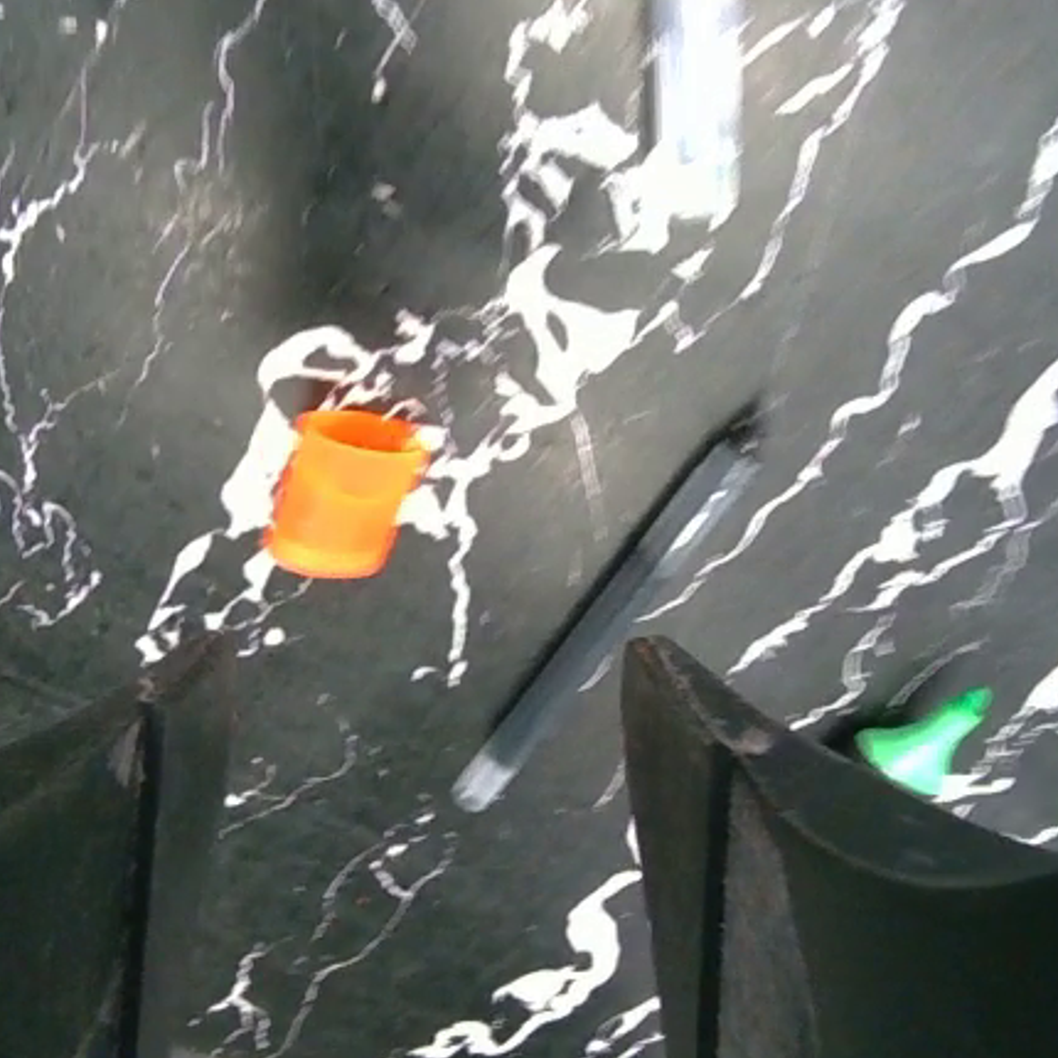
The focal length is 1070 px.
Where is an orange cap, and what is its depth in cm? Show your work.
Location: (360, 456)
Endpoints: (323, 576), (369, 415)
Size in the image = √((369 − 323)² + (576 − 415)²) = 167 px
Actual size ≈ 3.4 cm
Distance = focal length × actual size / size in the image = 1070 × 3.4 / 167 = 21.8 cm
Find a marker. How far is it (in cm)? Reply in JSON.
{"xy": [722, 471], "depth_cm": 22.3}
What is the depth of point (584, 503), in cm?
23.1
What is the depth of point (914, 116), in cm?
19.5
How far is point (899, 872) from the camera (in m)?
0.061
